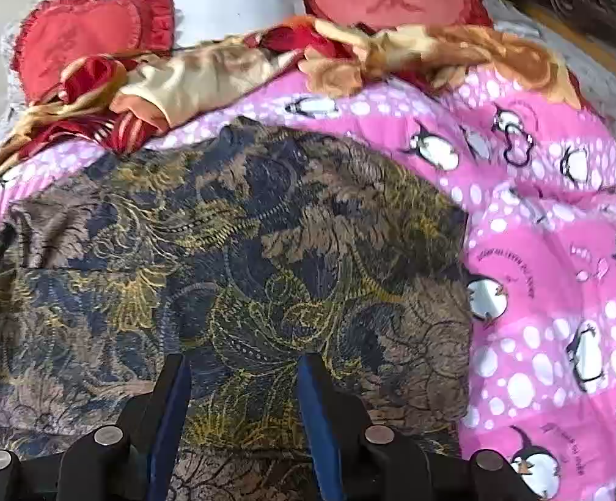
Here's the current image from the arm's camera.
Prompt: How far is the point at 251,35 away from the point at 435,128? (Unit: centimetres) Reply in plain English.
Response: Going straight from the point at 251,35 to the point at 435,128 covers 29.7 cm.

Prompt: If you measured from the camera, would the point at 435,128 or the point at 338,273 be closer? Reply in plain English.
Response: Between the point at 435,128 and the point at 338,273, the one that comes first in depth is the point at 338,273.

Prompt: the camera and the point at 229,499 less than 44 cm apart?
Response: Yes

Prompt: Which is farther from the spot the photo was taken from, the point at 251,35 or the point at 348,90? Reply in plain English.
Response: Of the point at 251,35 and the point at 348,90, the more distant from the viewpoint is the point at 251,35.

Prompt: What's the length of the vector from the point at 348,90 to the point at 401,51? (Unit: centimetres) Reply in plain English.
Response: The vector from the point at 348,90 to the point at 401,51 has a length of 14.6 cm.

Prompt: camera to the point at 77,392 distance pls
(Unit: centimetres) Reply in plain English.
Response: Looking through the camera, the point at 77,392 is about 23.2 cm away.

